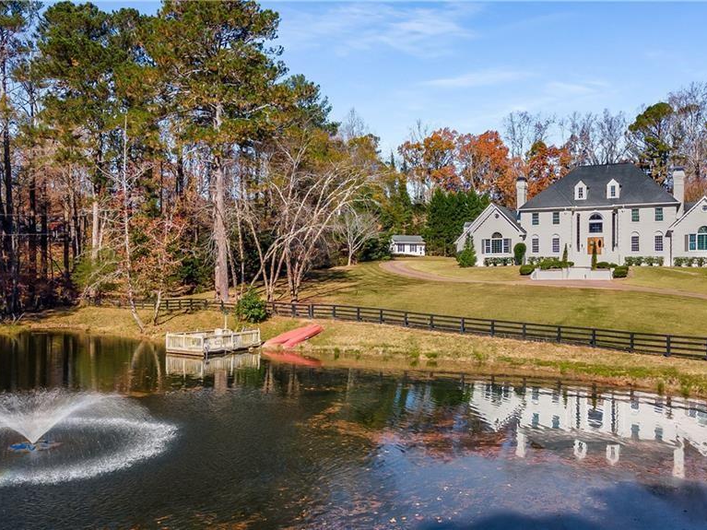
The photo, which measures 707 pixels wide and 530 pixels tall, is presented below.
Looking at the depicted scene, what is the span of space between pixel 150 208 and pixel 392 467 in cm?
3979

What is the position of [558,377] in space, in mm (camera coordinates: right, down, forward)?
(10289, 5652, 30156)

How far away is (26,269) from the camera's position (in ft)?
173

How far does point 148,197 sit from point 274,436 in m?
36.7

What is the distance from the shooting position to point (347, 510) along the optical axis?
1518cm

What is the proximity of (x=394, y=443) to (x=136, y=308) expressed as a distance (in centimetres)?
3670

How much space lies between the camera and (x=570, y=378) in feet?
98.1

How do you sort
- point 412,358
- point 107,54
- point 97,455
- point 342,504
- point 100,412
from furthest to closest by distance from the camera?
point 107,54 → point 412,358 → point 100,412 → point 97,455 → point 342,504

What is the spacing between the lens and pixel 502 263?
67.8 m

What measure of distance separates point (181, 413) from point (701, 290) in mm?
42208

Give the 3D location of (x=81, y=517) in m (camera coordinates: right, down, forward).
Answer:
(-6.44, 5.99, 14.71)

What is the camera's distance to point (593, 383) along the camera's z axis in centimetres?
2882

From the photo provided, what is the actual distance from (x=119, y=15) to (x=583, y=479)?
176 feet

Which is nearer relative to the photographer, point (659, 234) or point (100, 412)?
point (100, 412)

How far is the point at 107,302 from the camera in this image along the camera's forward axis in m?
52.8

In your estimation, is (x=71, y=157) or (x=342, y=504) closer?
(x=342, y=504)

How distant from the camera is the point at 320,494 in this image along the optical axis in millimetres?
16160

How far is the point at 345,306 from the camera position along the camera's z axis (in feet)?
141

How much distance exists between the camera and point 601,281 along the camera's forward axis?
53.6 m

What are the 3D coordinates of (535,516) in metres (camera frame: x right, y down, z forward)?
(4.46, 6.17, 14.74)

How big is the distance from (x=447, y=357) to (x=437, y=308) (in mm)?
11864

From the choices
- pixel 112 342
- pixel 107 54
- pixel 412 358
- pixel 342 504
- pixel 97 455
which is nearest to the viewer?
pixel 342 504

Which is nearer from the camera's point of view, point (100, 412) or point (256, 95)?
point (100, 412)
